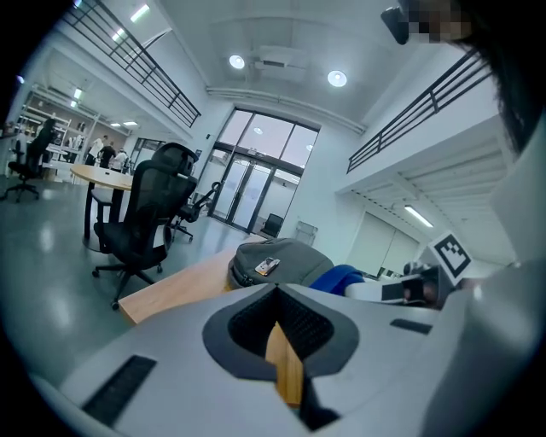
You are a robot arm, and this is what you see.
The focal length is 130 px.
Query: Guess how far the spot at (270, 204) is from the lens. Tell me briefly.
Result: Maybe 4.38 m.
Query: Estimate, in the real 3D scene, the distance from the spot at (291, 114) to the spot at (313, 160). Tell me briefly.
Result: I get 1.99 m.
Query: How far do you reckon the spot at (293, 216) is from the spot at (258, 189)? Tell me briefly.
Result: Close to 1.53 m.
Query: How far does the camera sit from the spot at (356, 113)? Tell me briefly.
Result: I'd estimate 3.15 m.
